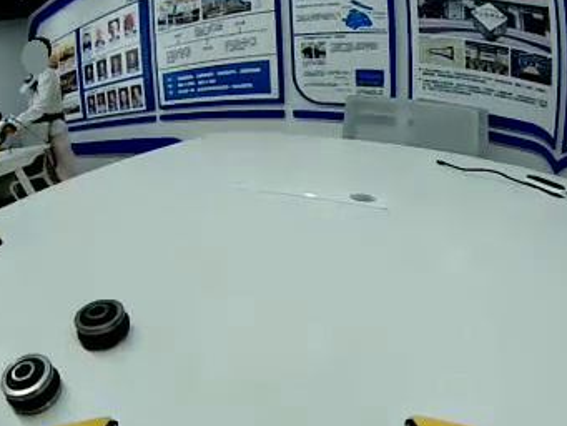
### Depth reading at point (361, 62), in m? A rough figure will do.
2.01

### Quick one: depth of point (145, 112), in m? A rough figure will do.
2.82

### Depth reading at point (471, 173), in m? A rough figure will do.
0.73

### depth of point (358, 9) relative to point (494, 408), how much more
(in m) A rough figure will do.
1.73

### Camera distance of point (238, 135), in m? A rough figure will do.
1.17

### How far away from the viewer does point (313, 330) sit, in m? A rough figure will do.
0.24

